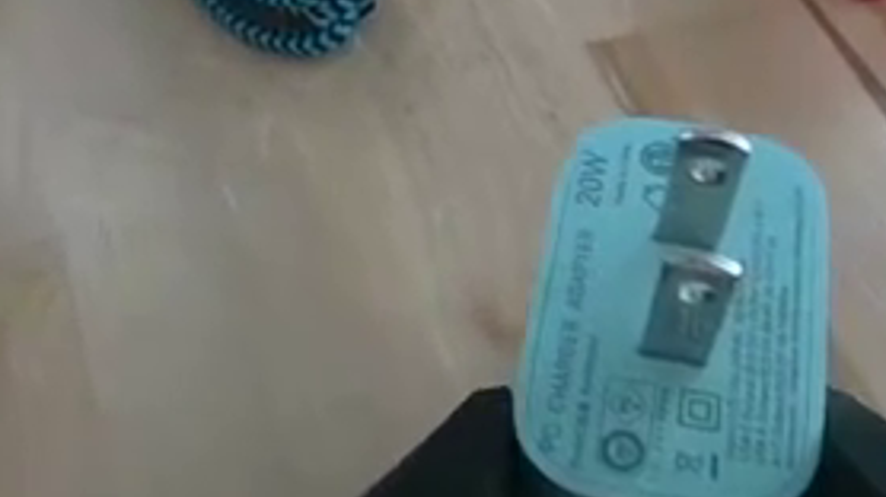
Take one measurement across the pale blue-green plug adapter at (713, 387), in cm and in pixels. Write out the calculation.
True span ~ 2.9 cm
Edges: (523, 360), (822, 403)
Apparent span = sqrt((822 - 523)**2 + (403 - 360)**2) = 302 px
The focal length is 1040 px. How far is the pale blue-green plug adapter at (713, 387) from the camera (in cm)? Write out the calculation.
Depth = focal length * true span / apparent span = 1040 * 2.9 / 302 = 10.0 cm
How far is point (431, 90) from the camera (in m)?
0.171
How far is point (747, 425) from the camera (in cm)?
9.6
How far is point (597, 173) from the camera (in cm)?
10.9
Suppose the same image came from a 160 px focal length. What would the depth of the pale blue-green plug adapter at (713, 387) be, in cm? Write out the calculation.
Depth = focal length * true span / apparent span = 160 * 2.9 / 302 = 1.5 cm
